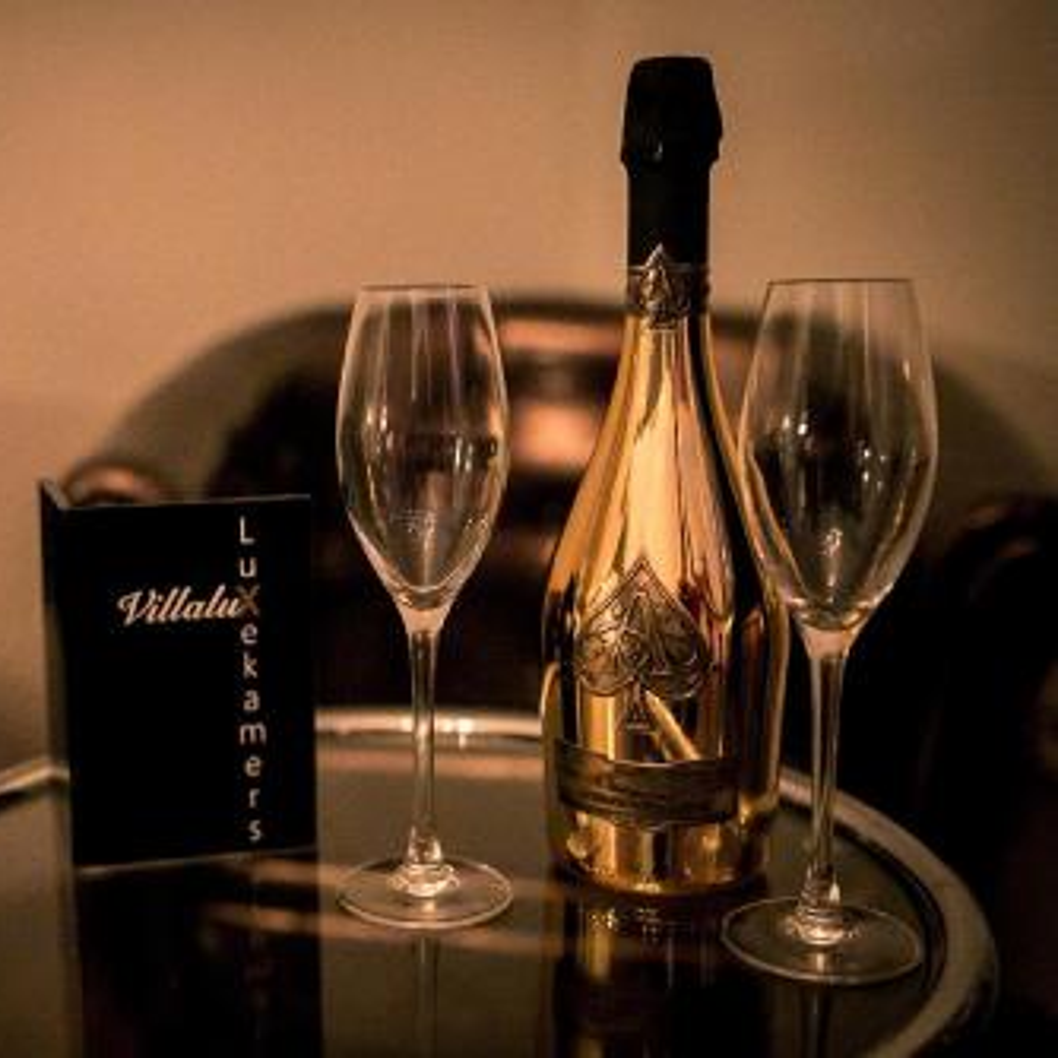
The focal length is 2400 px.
Depth reading at the spot at (x=172, y=616)?
1: 1.991 m 2: 0.475 m 3: 0.972 m 4: 4.079 m
=> 3
Tell me the distance from the camera to the black bottle neck foil.
1: 0.873 m 2: 0.407 m
=> 1
I'd like the distance from the camera to the wine glass at (x=831, y=559).
1: 0.861 m 2: 1.775 m
=> 1
How far is the spot at (x=172, y=616) to the black bottle neck foil at (x=669, y=156)?
1: 0.271 m 2: 0.440 m
=> 1
What depth would a depth sensor at the camera report for the gold champagne bottle?
1: 0.599 m 2: 1.492 m 3: 0.946 m
=> 3
For this image, is the black card sign less than 2 m away from the camera?
1: Yes 2: No
=> 1
What distance is the glass stem at (x=822, y=793) from the camera at?
1: 0.882 m 2: 1.907 m
=> 1
Need depth of the spot at (x=201, y=777) from the camera.
1: 2.699 m 2: 0.984 m 3: 1.629 m
=> 2
